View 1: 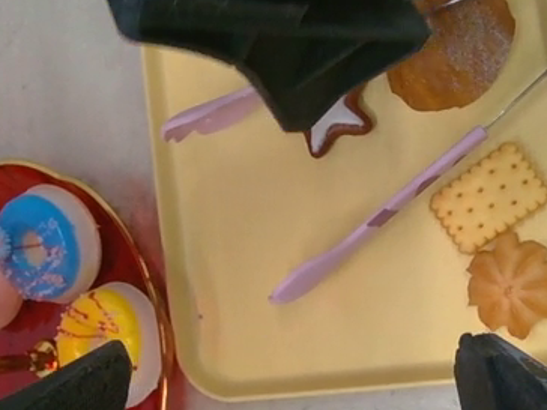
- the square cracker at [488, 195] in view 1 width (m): 0.03
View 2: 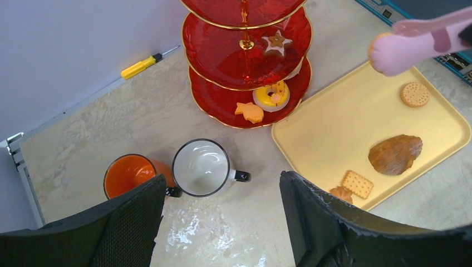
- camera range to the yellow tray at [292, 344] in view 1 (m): 0.33
